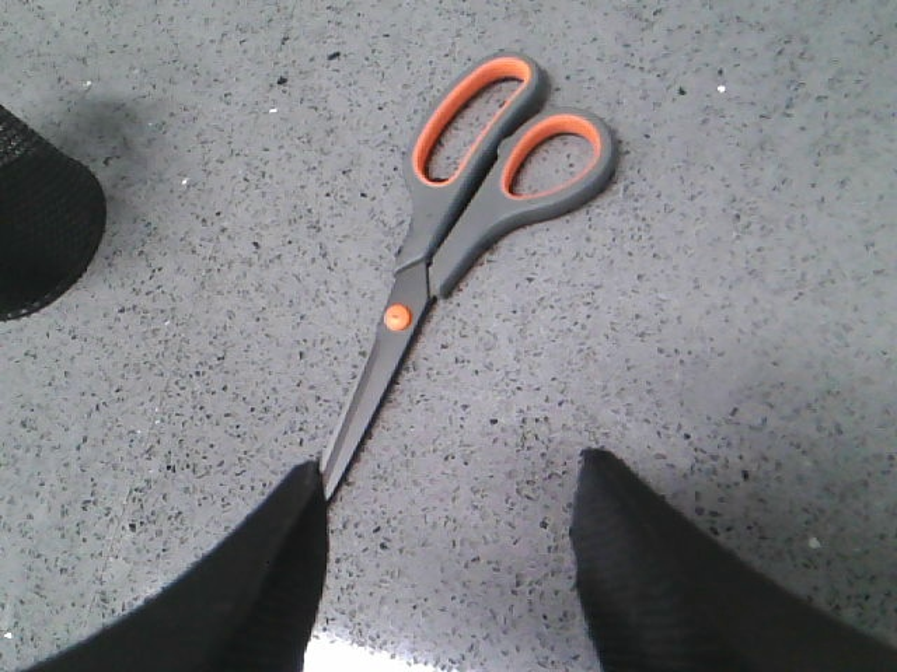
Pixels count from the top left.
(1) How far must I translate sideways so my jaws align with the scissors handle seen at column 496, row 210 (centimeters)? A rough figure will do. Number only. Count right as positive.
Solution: +2
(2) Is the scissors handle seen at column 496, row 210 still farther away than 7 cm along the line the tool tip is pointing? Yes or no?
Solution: Yes.
